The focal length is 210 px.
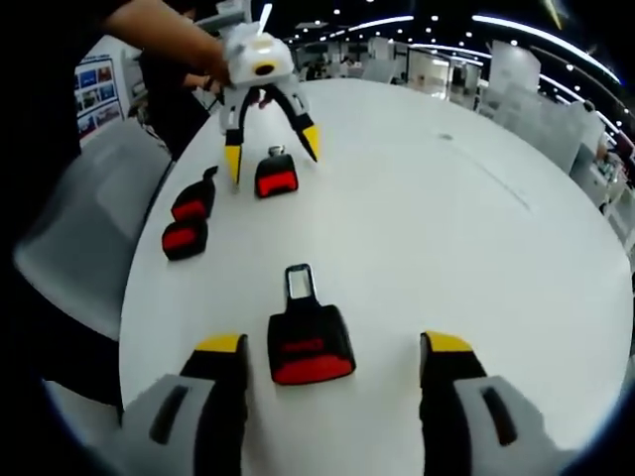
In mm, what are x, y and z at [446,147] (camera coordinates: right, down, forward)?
(244, -192, 338)

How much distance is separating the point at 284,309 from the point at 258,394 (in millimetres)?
68

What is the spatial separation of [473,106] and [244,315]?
18.309 ft

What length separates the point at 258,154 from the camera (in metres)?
0.34

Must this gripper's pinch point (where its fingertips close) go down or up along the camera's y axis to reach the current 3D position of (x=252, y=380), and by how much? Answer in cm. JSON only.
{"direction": "down", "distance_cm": 3.3}

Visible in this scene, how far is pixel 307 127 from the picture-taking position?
24.0 cm

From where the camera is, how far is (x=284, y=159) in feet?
0.82

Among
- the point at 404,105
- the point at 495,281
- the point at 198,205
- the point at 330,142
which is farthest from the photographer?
the point at 404,105

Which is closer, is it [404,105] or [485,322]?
[485,322]

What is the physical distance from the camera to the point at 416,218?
0.21 meters

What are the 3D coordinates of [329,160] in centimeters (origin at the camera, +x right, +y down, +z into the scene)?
(0.7, -12.5, 29.9)

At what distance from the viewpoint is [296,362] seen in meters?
0.10

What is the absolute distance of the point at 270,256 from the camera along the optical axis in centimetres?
18.6

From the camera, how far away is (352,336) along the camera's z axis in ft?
0.45

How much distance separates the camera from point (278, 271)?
17.5 centimetres

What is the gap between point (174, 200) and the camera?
0.892ft

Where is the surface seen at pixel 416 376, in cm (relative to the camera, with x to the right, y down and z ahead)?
(6.2, 9.1, 11.1)

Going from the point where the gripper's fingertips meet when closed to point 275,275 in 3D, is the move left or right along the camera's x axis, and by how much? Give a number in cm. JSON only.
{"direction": "left", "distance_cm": 4.6}

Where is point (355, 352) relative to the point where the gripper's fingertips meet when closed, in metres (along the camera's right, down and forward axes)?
(0.017, 0.013, 0.002)

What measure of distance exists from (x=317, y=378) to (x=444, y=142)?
1.528 feet

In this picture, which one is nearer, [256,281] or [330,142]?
[256,281]

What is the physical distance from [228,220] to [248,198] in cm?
4.1

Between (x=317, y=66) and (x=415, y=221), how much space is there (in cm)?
606.4

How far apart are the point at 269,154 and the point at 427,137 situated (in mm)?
323

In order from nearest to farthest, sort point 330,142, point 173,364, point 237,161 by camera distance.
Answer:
1. point 173,364
2. point 237,161
3. point 330,142

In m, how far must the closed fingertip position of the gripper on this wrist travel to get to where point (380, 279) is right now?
0.07

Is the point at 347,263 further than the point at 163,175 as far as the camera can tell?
No
